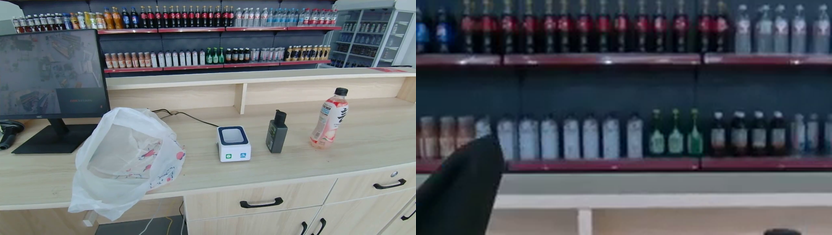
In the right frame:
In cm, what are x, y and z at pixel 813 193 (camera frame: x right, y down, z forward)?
(23.0, 9.3, 62.2)

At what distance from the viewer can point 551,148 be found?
83.47 inches

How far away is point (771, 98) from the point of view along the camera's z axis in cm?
212.0

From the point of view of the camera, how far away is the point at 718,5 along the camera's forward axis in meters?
2.04

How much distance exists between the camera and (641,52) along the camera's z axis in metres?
2.04

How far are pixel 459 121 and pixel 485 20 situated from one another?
38.9 centimetres

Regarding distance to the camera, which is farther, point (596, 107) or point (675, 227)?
point (596, 107)

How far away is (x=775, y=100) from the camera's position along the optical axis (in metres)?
2.12

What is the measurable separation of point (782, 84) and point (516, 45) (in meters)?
1.04

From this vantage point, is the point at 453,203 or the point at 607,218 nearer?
the point at 453,203

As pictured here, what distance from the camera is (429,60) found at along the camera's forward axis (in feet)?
6.49

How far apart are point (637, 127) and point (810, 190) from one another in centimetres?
144.7

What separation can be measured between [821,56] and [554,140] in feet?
3.47

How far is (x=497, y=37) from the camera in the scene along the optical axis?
80.22 inches

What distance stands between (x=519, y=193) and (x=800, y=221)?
36.9 centimetres

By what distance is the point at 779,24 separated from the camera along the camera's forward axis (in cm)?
195.4

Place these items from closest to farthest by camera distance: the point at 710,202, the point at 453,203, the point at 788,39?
the point at 453,203 → the point at 710,202 → the point at 788,39

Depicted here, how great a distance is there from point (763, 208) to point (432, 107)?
1874 millimetres

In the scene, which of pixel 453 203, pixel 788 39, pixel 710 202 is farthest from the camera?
pixel 788 39

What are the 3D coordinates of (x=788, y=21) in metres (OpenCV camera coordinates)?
(0.609, -0.352, 1.968)

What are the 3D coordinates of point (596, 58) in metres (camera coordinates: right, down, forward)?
(-0.095, -0.209, 1.995)

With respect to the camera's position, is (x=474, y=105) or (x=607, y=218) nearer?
(x=607, y=218)

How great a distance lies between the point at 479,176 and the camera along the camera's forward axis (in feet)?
0.36
